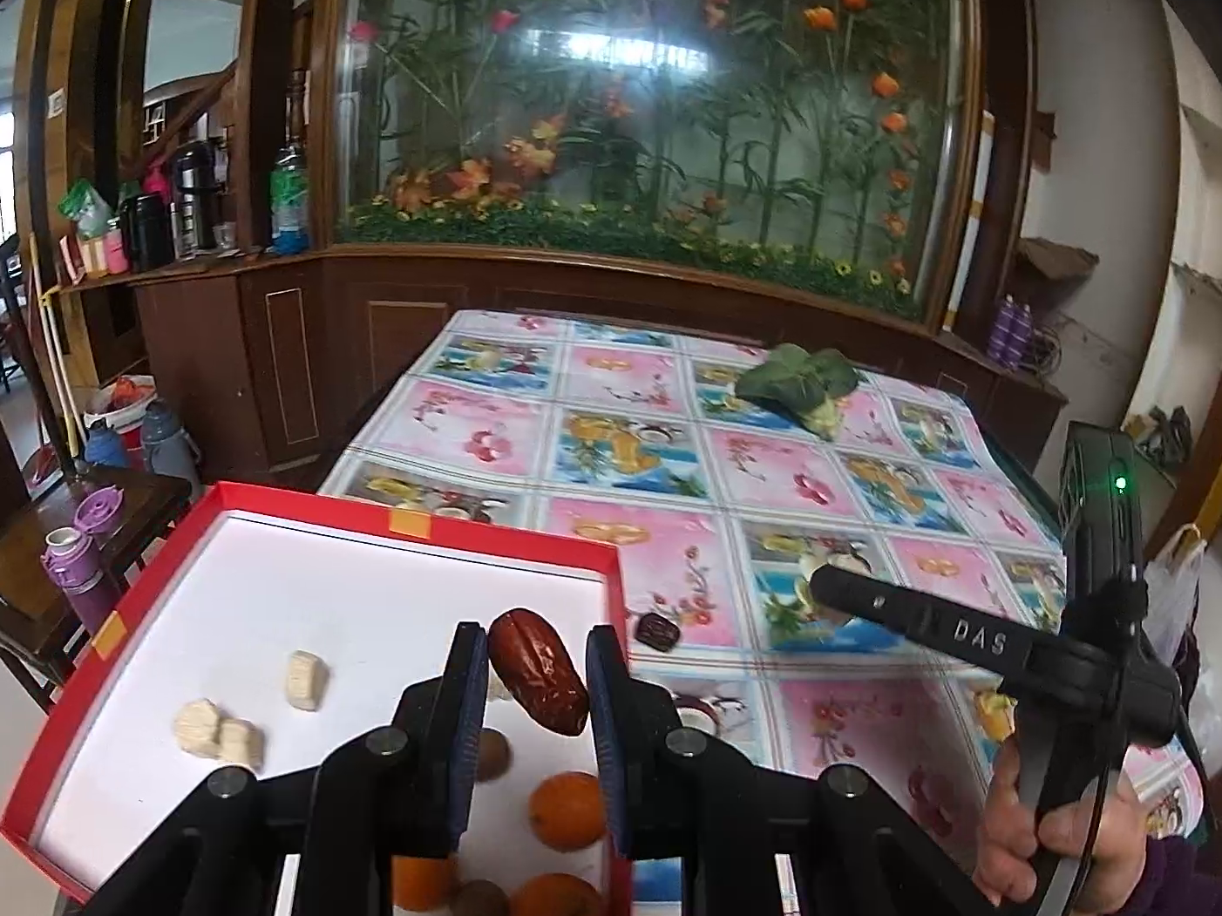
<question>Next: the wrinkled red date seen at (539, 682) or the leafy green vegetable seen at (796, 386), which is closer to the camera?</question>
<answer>wrinkled red date</answer>
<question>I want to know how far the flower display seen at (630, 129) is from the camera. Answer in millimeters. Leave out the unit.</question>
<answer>1113</answer>
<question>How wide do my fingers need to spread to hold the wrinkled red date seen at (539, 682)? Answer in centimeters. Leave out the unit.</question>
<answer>1.6</answer>
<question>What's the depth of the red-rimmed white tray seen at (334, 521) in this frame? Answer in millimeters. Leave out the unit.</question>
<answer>317</answer>
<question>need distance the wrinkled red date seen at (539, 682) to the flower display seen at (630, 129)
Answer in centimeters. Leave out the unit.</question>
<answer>142.0</answer>
